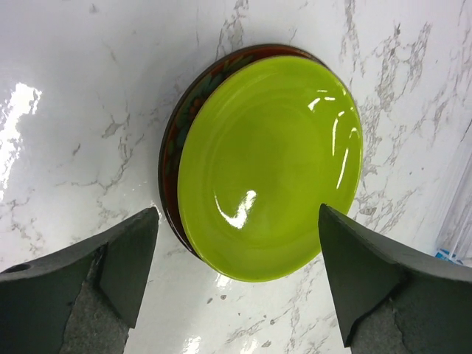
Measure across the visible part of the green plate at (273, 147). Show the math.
Actual size ≈ 14.6 cm
Edge pixels: (204, 260), (333, 74)
Size in pixels = √((333 − 204)² + (260 − 74)²) = 226 px
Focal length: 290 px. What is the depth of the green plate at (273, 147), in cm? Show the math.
Distance = focal length × actual size ÷ size in pixels = 290 × 14.6 ÷ 226 = 18.7 cm
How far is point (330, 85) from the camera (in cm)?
19.7
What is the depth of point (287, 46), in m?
0.18
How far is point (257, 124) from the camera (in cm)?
19.5
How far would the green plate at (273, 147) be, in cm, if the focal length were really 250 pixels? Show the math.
Distance = focal length × actual size ÷ size in pixels = 250 × 14.6 ÷ 226 = 16.2 cm
